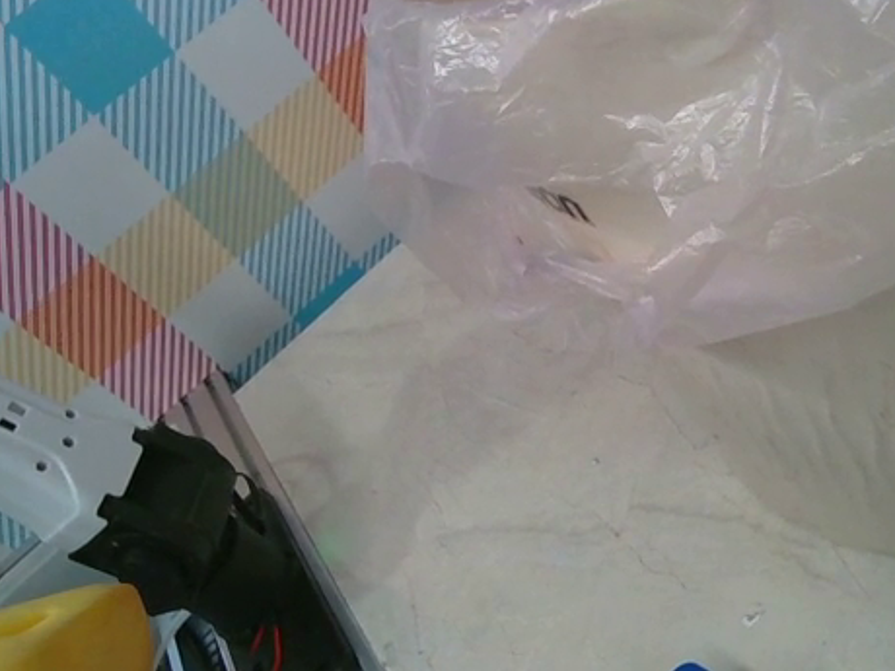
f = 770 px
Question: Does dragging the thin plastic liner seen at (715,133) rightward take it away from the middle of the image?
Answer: yes

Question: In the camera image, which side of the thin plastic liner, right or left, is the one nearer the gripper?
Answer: left

